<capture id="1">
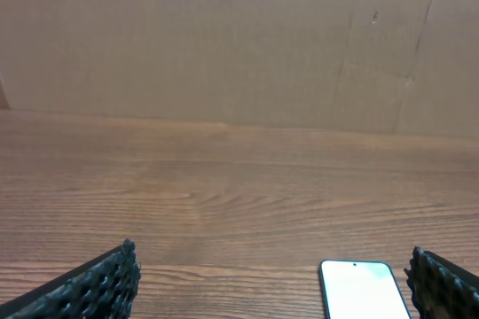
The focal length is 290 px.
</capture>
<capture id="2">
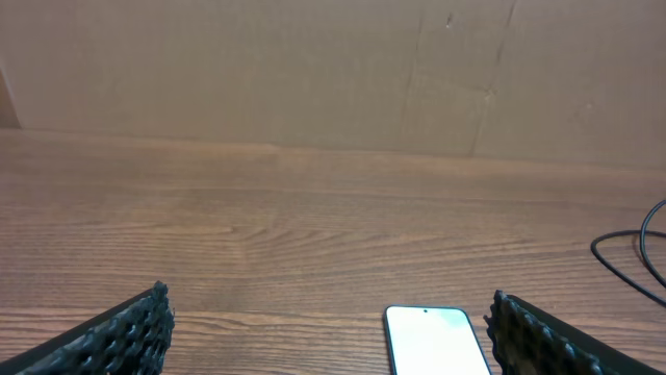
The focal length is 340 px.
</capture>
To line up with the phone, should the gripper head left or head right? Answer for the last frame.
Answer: right
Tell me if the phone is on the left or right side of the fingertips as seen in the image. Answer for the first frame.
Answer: right
